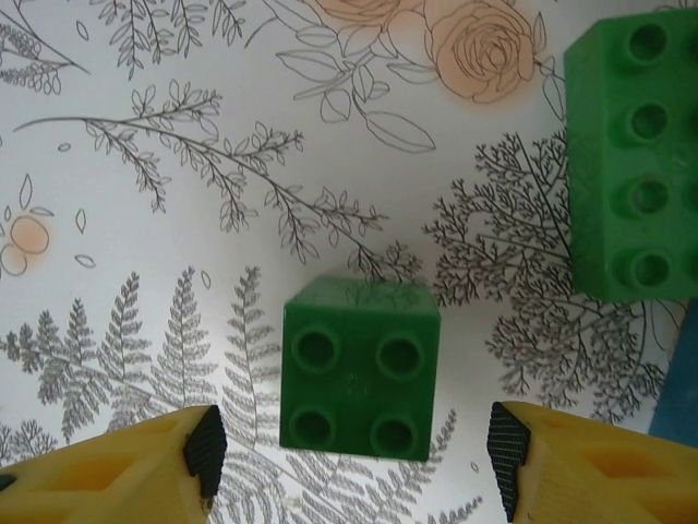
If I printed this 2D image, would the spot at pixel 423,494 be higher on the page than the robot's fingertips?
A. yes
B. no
B
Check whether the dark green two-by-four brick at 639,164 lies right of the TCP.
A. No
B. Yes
B
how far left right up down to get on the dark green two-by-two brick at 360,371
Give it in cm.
0.0 cm right, 1.7 cm up
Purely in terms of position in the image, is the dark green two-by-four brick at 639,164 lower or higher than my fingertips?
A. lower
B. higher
B
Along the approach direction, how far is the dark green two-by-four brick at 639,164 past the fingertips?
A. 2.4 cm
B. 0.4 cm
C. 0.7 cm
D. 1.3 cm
A
